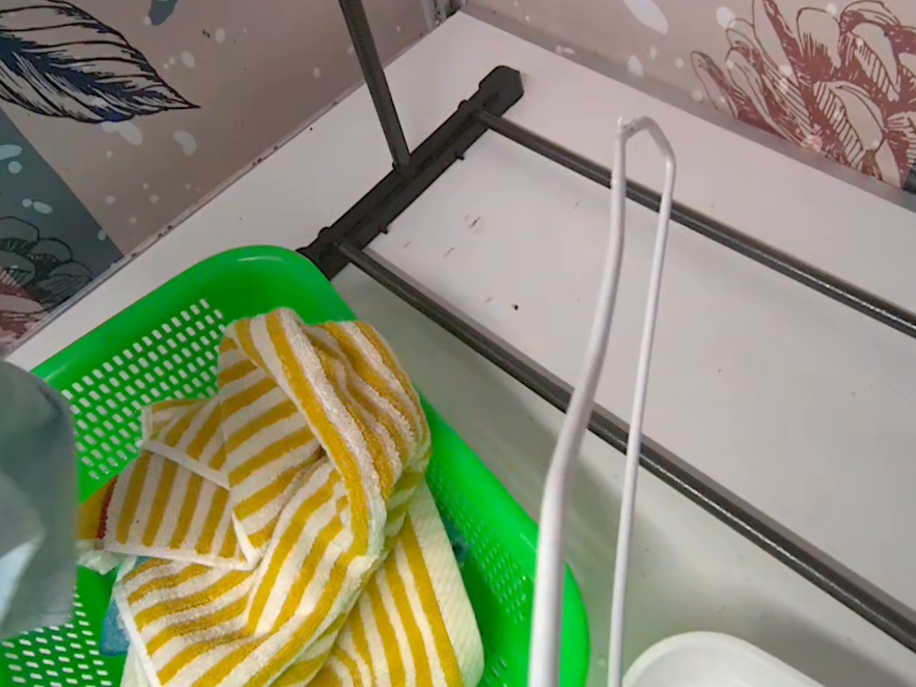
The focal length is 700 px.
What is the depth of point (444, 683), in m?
0.375
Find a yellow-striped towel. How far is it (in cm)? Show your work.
Location: (292, 601)
Opposite edges: (115, 601), (441, 522)
Apparent span = √((441 − 115)² + (601 − 522)²) = 335 px
Physical span ≈ 17.3 cm
Distance from the camera = focal length × physical span / apparent span = 700 × 17.3 / 335 = 36.1 cm
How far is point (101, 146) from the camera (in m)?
0.653
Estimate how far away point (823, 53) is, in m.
0.578
